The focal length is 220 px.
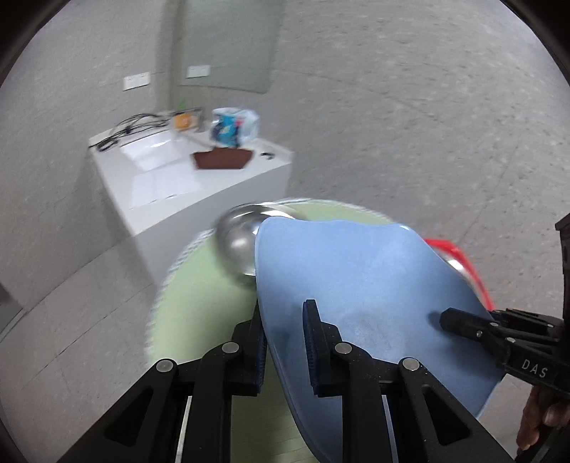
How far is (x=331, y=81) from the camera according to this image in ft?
1.602

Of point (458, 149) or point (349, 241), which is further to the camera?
point (458, 149)

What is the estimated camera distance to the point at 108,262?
1.184m

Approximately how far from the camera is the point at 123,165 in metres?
0.663

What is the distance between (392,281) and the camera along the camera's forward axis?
21.0 cm

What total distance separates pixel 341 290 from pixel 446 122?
0.521 meters

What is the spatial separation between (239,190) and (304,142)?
269 millimetres

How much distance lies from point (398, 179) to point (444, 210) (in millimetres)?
162

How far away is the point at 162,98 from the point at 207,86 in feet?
1.381

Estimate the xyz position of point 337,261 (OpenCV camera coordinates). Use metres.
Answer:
(0.051, 0.012, 0.210)

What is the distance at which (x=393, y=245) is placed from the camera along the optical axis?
0.224 meters

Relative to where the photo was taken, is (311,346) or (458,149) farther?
(458,149)

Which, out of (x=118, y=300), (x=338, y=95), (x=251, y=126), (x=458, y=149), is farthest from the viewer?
(x=118, y=300)

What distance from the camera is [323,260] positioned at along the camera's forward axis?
207 mm

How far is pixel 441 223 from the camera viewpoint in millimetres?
518

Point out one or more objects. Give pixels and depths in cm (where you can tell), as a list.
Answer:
- blue plate (360, 285): 20.5 cm
- white cabinet (221, 210)
- tabletop (200, 295)
- steel bowl (238, 245)

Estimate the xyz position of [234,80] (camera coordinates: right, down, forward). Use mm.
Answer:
(-201, -667, 666)

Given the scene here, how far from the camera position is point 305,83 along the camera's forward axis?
53.6cm
